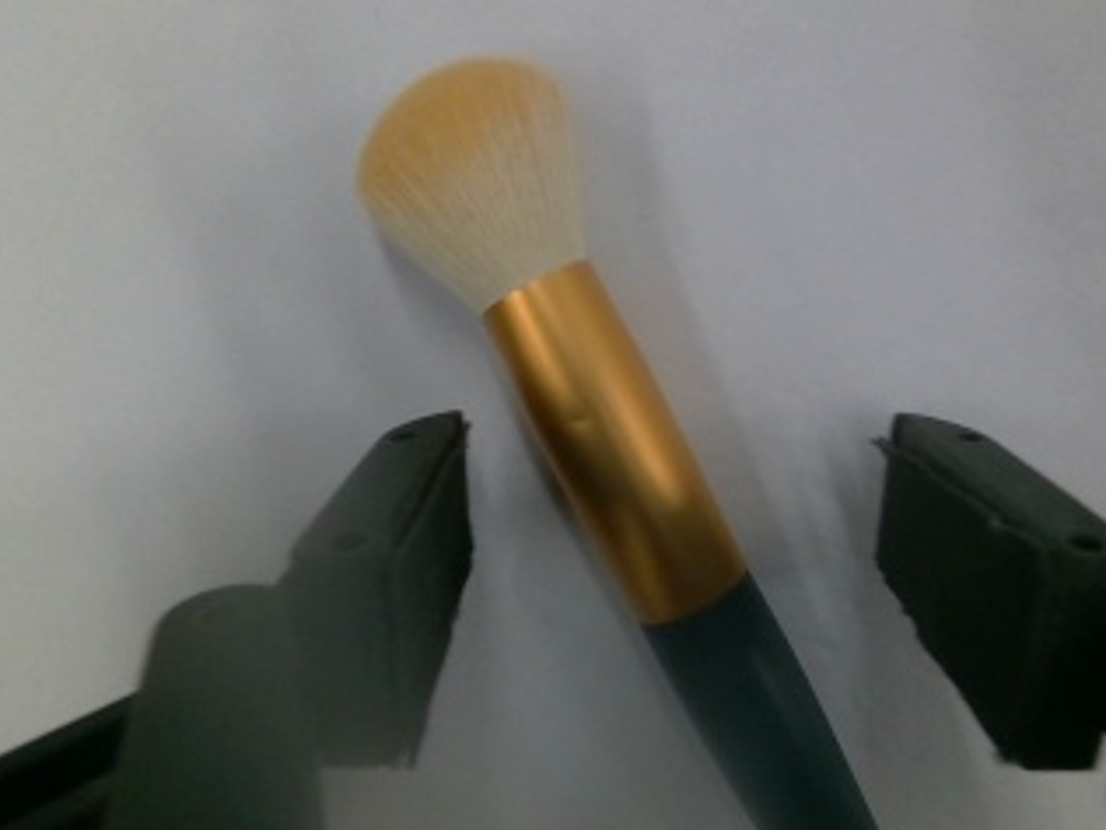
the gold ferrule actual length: 4.7 cm
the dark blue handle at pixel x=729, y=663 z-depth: 10.1 cm
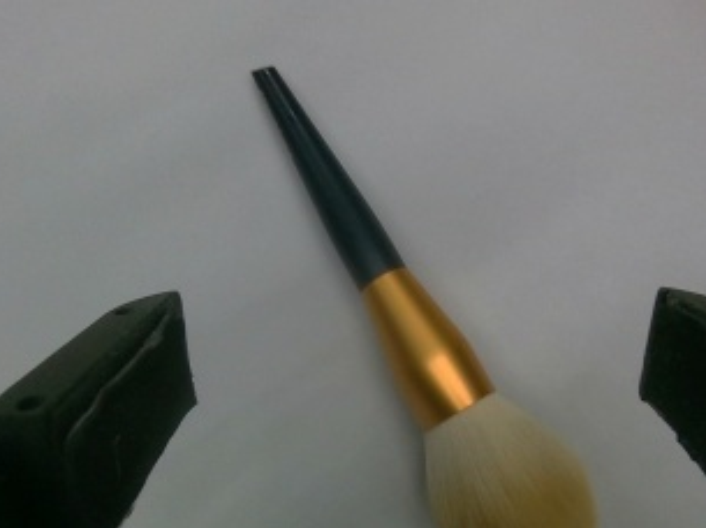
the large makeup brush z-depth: 12.1 cm
